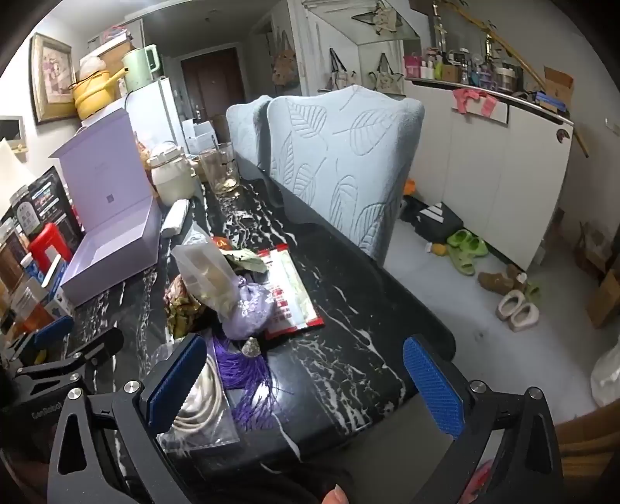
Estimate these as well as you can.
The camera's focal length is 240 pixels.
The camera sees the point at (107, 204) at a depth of 16 inches.
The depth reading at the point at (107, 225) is 17 inches.
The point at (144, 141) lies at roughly 26 inches from the camera.
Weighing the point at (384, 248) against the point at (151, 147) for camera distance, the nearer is the point at (384, 248).
